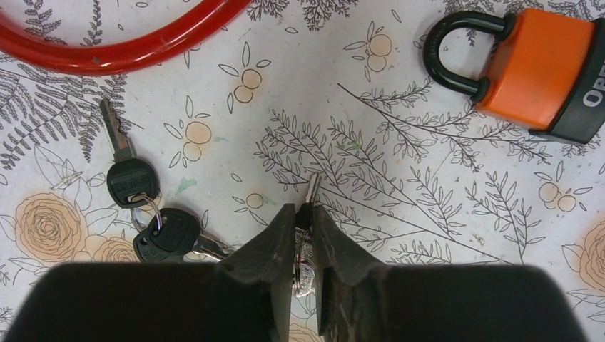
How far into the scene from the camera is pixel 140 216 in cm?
15.9

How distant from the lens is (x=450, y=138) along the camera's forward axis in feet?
0.472

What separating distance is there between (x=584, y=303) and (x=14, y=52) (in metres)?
0.299

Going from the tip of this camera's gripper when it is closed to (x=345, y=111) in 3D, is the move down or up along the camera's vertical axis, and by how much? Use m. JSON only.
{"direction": "up", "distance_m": 0.048}

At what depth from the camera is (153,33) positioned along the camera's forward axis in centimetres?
13.6

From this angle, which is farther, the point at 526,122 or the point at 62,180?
the point at 62,180

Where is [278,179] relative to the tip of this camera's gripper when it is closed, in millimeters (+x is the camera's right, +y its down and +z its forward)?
(-12, -16, 2)

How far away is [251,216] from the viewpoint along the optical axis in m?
0.155

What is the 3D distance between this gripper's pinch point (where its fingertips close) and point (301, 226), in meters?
0.008

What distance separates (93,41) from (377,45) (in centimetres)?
13.5

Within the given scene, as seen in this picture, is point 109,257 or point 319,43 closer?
point 319,43

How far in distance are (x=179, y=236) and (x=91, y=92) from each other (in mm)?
83

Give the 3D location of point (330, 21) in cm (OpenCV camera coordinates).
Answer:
(1.1, -6.9, 13.9)

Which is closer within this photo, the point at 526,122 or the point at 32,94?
the point at 526,122

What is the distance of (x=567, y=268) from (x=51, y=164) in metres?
0.265

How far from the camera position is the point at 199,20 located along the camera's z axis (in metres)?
0.133

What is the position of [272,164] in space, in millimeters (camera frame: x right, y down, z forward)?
(-16, -5, 151)

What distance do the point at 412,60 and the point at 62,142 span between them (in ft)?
0.579

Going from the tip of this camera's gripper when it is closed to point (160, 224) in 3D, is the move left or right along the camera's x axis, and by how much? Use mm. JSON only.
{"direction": "left", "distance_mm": 69}

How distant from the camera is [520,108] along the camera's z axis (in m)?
0.122

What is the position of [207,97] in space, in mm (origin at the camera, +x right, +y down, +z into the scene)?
(-47, -37, 147)

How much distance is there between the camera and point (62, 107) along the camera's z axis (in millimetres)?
152

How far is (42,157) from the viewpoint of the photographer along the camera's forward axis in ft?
0.515

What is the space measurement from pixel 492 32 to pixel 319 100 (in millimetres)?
78

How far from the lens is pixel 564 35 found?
116 millimetres
